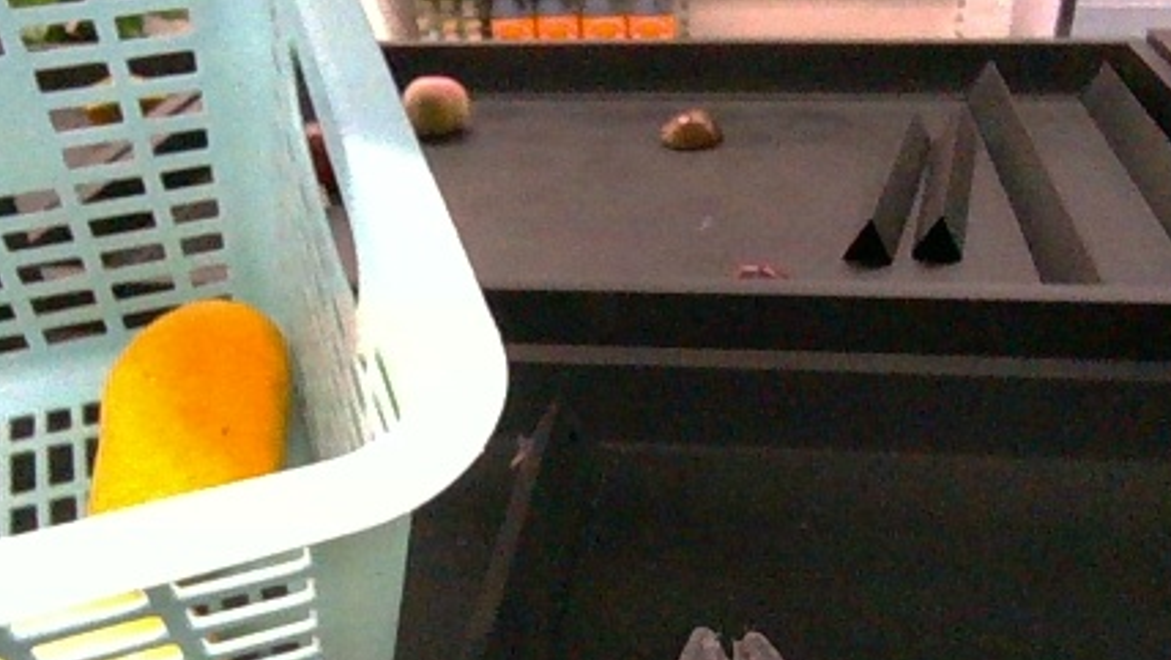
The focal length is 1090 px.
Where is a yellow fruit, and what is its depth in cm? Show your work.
Location: (195, 392)
Edge pixels: (102, 406), (288, 406)
Size in the image = 288 - 102 = 186 px
Real size ≈ 6.3 cm
Distance = focal length × real size / size in the image = 1090 × 6.3 / 186 = 36.9 cm
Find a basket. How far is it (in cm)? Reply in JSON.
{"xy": [45, 78], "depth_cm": 37.8}
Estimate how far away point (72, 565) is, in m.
0.174
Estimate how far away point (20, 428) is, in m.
0.438
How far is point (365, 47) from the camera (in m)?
0.284
